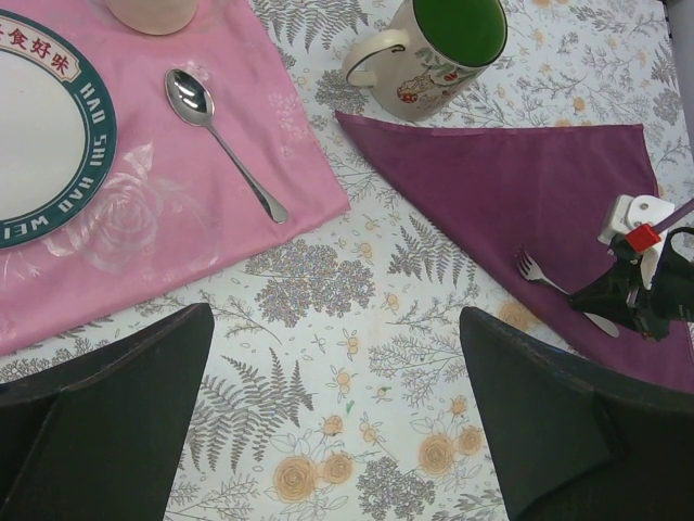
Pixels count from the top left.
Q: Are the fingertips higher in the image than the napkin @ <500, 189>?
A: No.
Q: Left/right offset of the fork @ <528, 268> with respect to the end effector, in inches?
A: The horizontal offset in the image from the tool tip to the fork @ <528, 268> is 8.7 inches to the right.
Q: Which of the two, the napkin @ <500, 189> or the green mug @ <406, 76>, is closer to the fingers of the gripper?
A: Of the napkin @ <500, 189> and the green mug @ <406, 76>, the one with less distance to the fingertips is the green mug.
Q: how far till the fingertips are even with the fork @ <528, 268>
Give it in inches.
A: Ignoring sideways offset, the fork @ <528, 268> is ahead of the fingertips along the gripper's pointing direction by 9.1 inches.
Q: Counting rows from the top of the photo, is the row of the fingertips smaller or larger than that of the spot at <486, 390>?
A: The row number is smaller for the fingertips.
